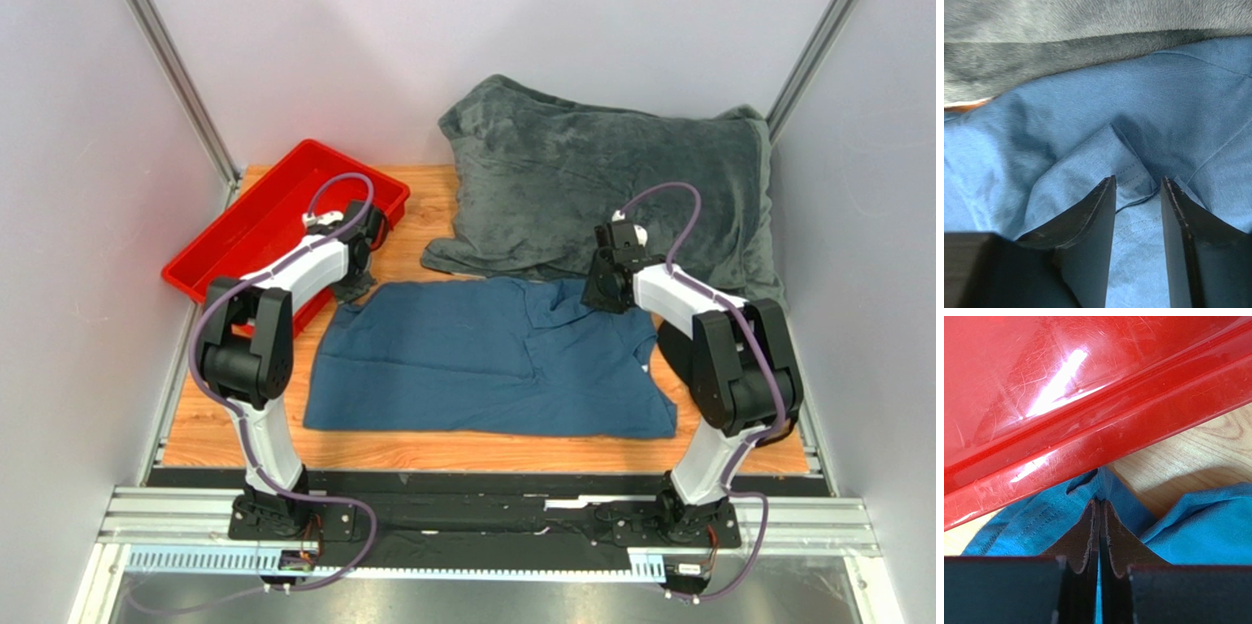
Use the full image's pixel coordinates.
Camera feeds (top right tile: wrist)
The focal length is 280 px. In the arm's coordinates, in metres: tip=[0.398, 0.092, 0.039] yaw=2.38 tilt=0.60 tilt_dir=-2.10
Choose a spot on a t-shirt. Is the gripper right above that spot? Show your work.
T-shirt: at (1190, 109)
Going straight down, the gripper lands at: (1138, 181)
Offset right in the image ~ 0.026 m
Offset up in the image ~ 0.039 m
Image right, in the arm's axes = (cos(yaw), sin(yaw)) = (cos(2.38), sin(2.38)) = (-0.724, 0.690)
Image up, in the arm's axes = (-sin(yaw), cos(yaw)) = (-0.690, -0.724)
Move = offset right * image right + offset up * image up = 0.026 * (-0.724, 0.690) + 0.039 * (-0.690, -0.724) = (-0.046, -0.010) m
Target = tip + move = (0.398, 0.092) + (-0.046, -0.010) = (0.352, 0.082) m
Length of the move = sqrt((-0.046)**2 + (-0.010)**2) = 0.047 m
Lined up (within 0.02 m)? 0.047 >= 0.02, so no
